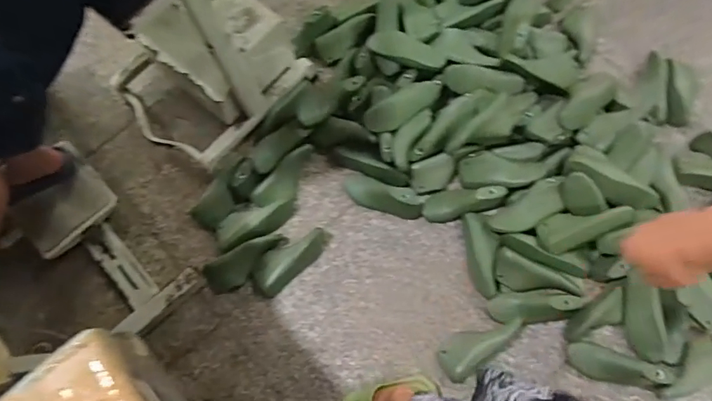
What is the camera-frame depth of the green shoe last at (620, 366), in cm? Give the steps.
Edge pixels: (566, 348), (672, 383)
Physical size across the view: about 23.1 cm
Size in pixels = sqrt((672 - 566)^2 + (383 - 348)^2) = 112 px
Focal length: about 470 px
Depth = focal length * physical size / size in pixels = 470 * 23.1 / 112 = 96.9 cm
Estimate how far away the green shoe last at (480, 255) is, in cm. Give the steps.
Edge pixels: (478, 213), (488, 298)
Physical size across the view: about 19.6 cm
Size in pixels = sqrt((488 - 478)^2 + (298 - 213)^2) = 86 px
Depth = focal length * physical size / size in pixels = 470 * 19.6 / 86 = 107.1 cm
